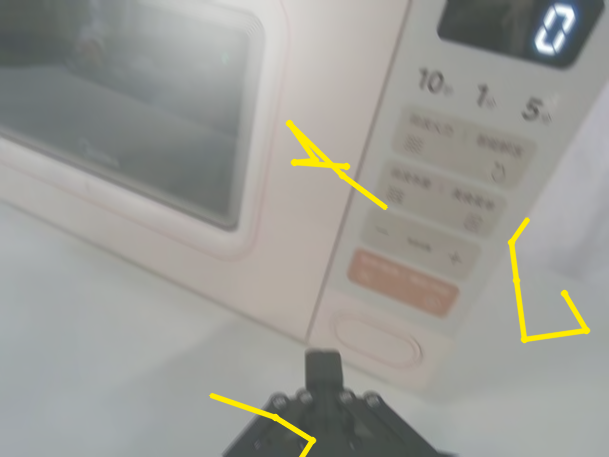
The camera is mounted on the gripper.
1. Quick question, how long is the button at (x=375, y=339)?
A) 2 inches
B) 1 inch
A)
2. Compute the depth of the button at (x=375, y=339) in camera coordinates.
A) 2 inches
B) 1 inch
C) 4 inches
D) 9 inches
D)
